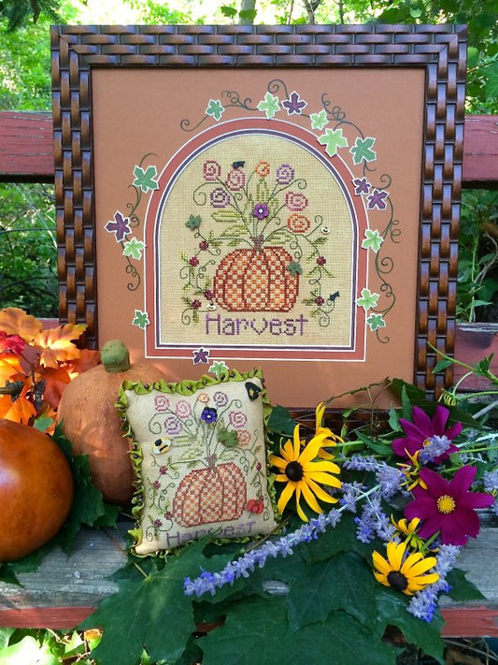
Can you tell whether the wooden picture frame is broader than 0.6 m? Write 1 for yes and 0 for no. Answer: 0
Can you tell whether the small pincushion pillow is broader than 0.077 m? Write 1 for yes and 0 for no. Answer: 1
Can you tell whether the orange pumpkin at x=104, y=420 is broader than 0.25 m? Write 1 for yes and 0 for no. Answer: 0
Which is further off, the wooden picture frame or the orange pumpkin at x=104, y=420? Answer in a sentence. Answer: The wooden picture frame is farther.
